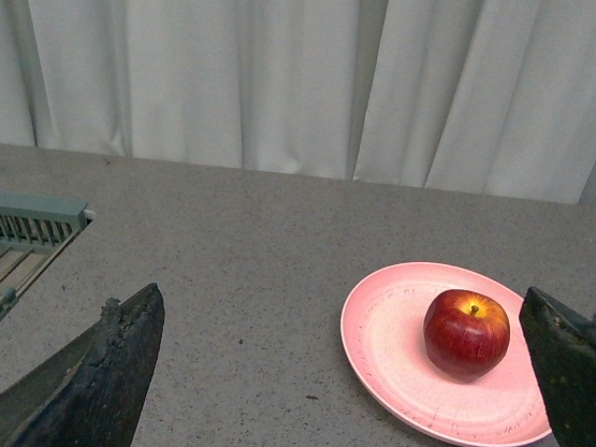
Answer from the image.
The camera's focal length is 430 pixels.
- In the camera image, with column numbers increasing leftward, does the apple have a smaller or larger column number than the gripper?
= smaller
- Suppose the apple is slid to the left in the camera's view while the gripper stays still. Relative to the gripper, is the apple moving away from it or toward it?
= toward it
